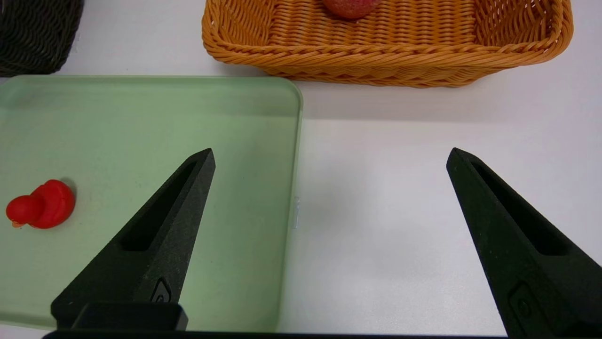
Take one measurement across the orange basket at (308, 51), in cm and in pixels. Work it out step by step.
Actual size ≈ 28.6 cm
Edges: (203, 43), (568, 43)
Size in the image = 568 - 203 = 365 px
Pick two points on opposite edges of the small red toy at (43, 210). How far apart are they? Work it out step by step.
Actual size ≈ 3.9 cm
Edges: (33, 191), (52, 227)
Size in the image = sqrt((52 - 33)^2 + (227 - 191)^2) = 41 px
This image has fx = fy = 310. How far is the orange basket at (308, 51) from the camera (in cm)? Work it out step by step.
Depth = focal length * actual size / size in the image = 310 * 28.6 / 365 = 24.3 cm
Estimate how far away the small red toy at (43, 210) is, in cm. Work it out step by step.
Depth = focal length * actual size / size in the image = 310 * 3.9 / 41 = 29.5 cm
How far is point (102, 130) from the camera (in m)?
0.35
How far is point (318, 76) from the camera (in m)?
0.32
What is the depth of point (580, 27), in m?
0.33
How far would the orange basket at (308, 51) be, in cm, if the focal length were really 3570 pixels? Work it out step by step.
Depth = focal length * actual size / size in the image = 3570 * 28.6 / 365 = 279.7 cm
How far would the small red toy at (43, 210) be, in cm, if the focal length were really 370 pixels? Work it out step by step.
Depth = focal length * actual size / size in the image = 370 * 3.9 / 41 = 35.2 cm
